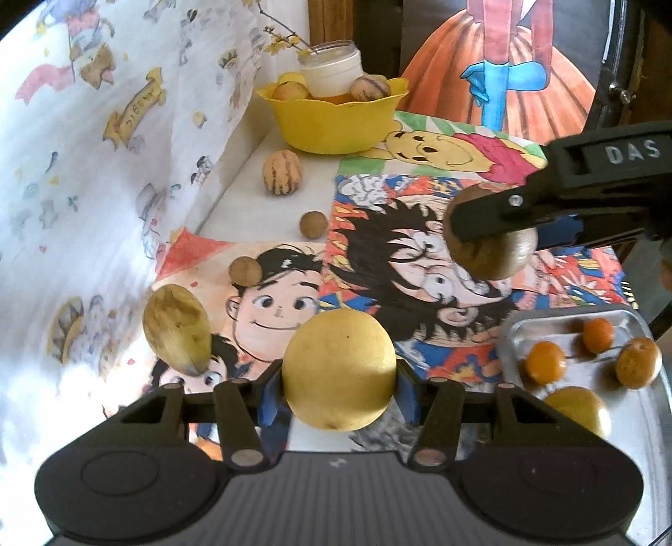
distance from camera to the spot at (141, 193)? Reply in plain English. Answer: The camera depth at the spot at (141, 193) is 16.7 centimeters.
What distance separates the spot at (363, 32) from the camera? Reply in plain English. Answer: The depth of the spot at (363, 32) is 53.9 centimeters.
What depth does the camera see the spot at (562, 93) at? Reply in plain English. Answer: As far as I can tell, the spot at (562, 93) is 55.9 centimeters from the camera.
